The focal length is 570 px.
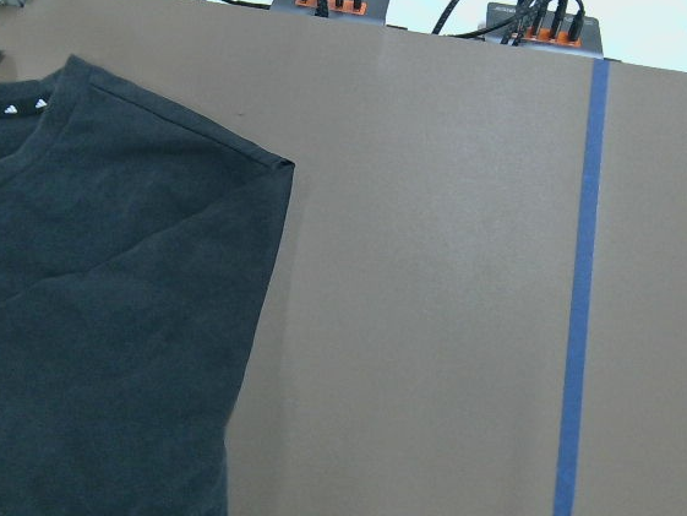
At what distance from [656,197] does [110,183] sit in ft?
1.057

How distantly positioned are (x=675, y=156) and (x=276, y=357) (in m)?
0.265

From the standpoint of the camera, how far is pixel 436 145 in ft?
1.127

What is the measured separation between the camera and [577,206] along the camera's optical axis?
332mm

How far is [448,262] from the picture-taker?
1.055 ft

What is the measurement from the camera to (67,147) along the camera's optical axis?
13.38 inches

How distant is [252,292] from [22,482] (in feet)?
0.490

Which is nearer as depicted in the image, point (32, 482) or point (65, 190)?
point (32, 482)

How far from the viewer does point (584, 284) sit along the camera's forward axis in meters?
0.318

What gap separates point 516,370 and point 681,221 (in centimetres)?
13.5

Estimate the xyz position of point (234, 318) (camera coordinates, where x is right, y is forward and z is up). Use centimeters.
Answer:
(-6.0, 31.0, -3.3)

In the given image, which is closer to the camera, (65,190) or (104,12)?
(65,190)

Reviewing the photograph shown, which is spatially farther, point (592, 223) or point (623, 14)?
point (623, 14)

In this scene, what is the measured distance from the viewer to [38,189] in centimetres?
33.3

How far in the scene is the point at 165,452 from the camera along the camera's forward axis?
0.289 m

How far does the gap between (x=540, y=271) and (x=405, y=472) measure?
13.3 centimetres

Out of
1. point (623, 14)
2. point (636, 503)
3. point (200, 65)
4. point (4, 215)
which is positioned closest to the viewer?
point (636, 503)

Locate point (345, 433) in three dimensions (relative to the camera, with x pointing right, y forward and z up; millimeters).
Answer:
(1, 294, -91)

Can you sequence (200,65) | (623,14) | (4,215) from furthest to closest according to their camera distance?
(623,14)
(200,65)
(4,215)

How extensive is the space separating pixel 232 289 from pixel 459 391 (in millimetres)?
135

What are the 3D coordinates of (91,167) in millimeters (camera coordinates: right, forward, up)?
(-151, 337, 54)

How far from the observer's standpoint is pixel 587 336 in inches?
12.18

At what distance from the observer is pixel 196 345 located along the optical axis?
0.306 meters
